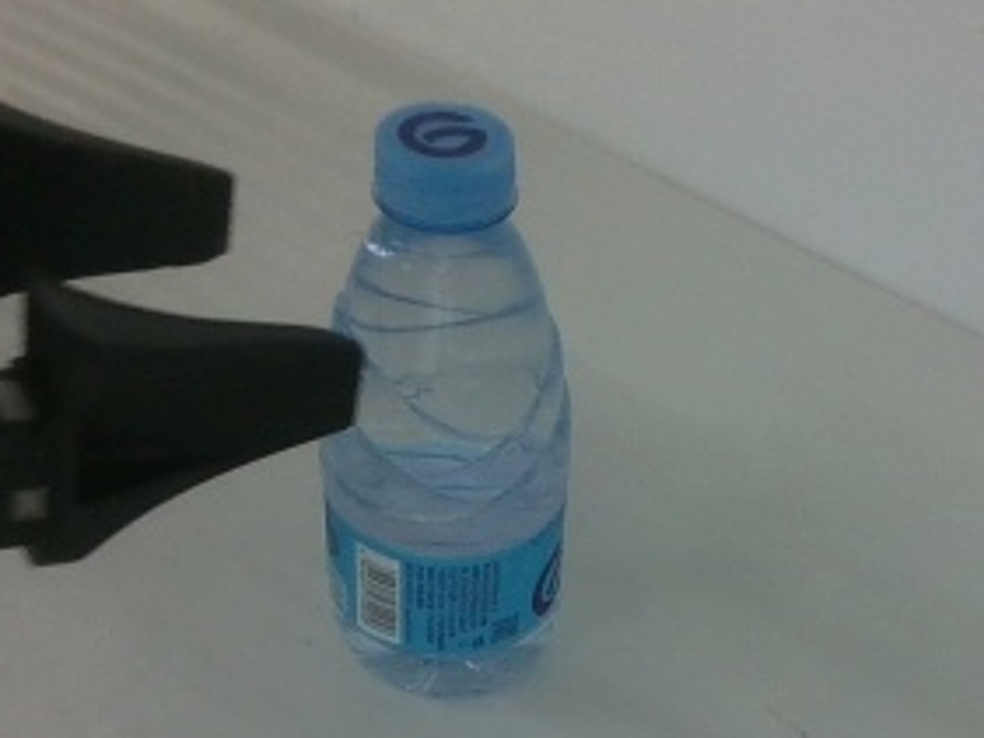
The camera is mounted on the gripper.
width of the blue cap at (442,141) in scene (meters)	0.030
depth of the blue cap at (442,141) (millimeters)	347
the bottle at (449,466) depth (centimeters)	38.7
